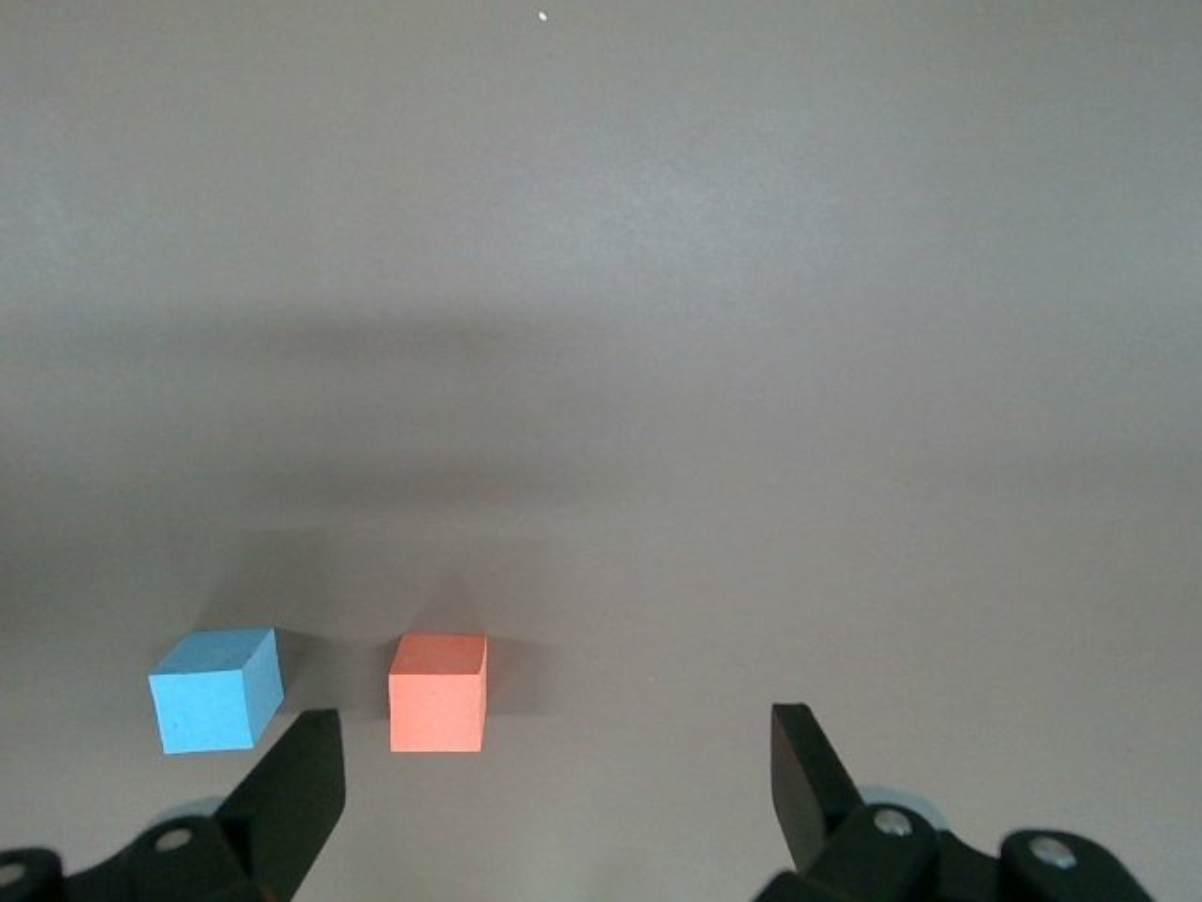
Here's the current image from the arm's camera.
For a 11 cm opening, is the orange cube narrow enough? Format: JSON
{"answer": true}
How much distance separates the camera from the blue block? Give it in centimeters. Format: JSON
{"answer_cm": 47.3}
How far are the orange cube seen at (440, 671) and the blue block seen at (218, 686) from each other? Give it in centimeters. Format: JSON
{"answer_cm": 14.3}
